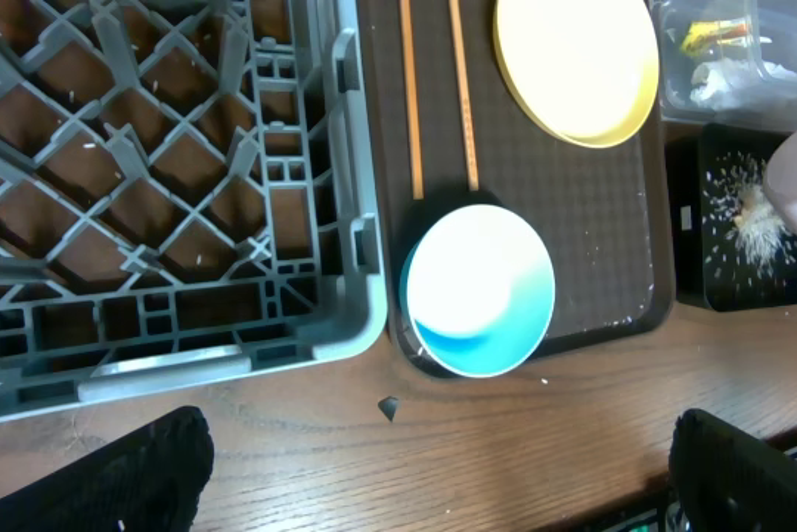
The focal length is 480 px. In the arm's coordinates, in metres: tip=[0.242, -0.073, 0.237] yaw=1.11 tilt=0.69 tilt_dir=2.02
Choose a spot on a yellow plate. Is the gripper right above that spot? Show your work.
Yellow plate: pixel (576, 45)
Spot straight below the gripper: (286, 351)
Gap right in the image ≈ 0.260 m
Gap up in the image ≈ 0.259 m
Image right, in the arm's axes = (cos(yaw), sin(yaw)) = (cos(1.11), sin(1.11)) = (0.445, 0.896)
Image up, in the arm's axes = (-sin(yaw), cos(yaw)) = (-0.896, 0.445)
Move = gap right * image right + gap up * image up = 0.260 * (0.445, 0.896) + 0.259 * (-0.896, 0.445) = (-0.116, 0.348) m
New position = tip + move = (0.242, -0.073) + (-0.116, 0.348) = (0.126, 0.275) m
Distance to move = sqrt((-0.116)^2 + 0.348^2) = 0.367 m
Lined up (within 0.02 m)? 0.367 >= 0.02, so no
